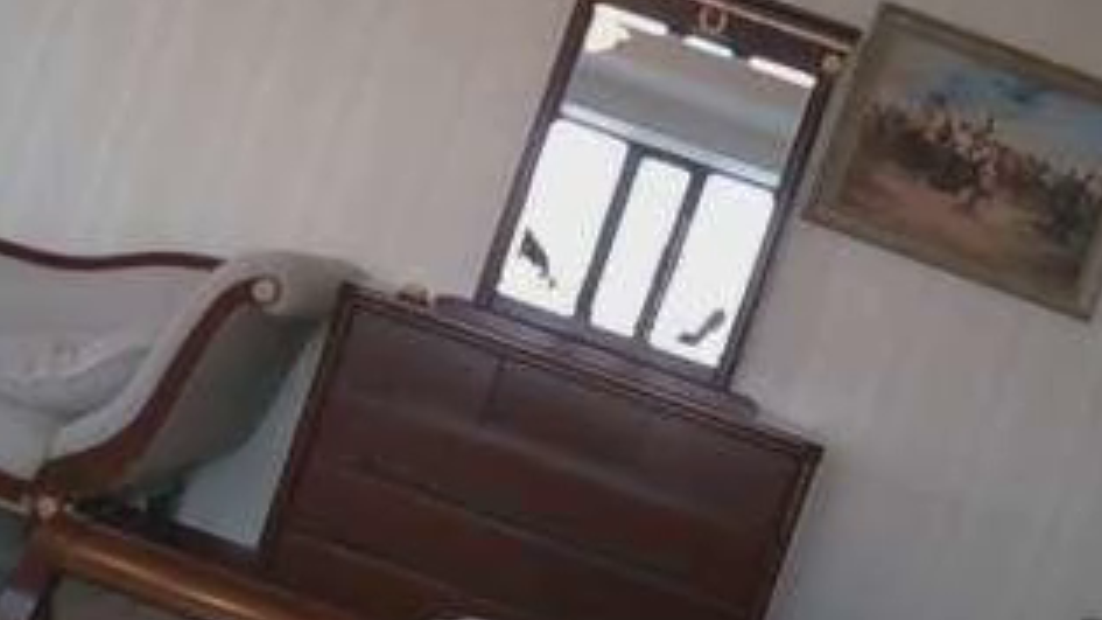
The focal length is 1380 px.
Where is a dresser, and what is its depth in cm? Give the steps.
Pixel: (484, 471)
Edges: (303, 422), (772, 586)
Apparent span = √((772 - 303)² + (586 - 422)²) = 497 px
Actual span ≈ 112.9 cm
Distance = focal length × actual span / apparent span = 1380 × 112.9 / 497 = 313.5 cm
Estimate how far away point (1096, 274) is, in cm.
359.6
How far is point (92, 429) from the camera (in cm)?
288.0
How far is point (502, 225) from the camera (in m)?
3.543
